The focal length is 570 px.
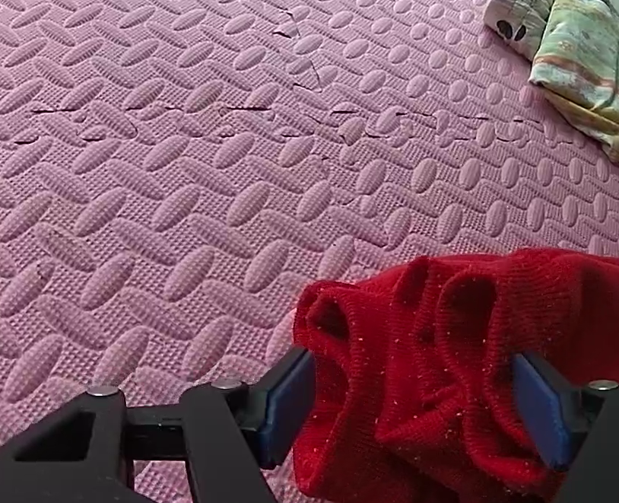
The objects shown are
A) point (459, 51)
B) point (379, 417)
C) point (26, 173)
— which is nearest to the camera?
point (379, 417)

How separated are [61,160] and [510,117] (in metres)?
0.328

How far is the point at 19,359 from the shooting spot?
0.207 m

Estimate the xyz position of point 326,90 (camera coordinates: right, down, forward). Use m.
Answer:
(0.009, -0.105, 0.360)

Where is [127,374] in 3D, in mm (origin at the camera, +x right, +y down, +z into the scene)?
(-76, 50, 220)

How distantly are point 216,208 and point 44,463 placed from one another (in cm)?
21.4

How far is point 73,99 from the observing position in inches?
11.37

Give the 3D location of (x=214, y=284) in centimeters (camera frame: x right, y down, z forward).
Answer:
(-4.4, 1.5, 25.6)

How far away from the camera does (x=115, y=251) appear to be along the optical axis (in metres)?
0.249

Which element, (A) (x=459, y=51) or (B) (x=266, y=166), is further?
(A) (x=459, y=51)

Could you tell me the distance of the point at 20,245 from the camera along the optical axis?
0.233 metres

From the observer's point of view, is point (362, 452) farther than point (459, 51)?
No

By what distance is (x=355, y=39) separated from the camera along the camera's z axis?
408 millimetres

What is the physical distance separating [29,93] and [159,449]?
0.255 meters

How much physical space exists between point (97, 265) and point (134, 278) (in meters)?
0.018

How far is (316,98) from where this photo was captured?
354 mm

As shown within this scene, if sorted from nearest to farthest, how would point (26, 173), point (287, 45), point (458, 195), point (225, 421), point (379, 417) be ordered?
point (225, 421)
point (379, 417)
point (26, 173)
point (458, 195)
point (287, 45)

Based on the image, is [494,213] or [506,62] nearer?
[494,213]

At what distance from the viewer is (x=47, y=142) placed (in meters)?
0.268

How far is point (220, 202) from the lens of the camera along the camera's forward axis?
0.283 m

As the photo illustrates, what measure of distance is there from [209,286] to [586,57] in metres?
0.397

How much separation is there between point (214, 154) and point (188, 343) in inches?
4.38

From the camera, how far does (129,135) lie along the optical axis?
0.950 feet
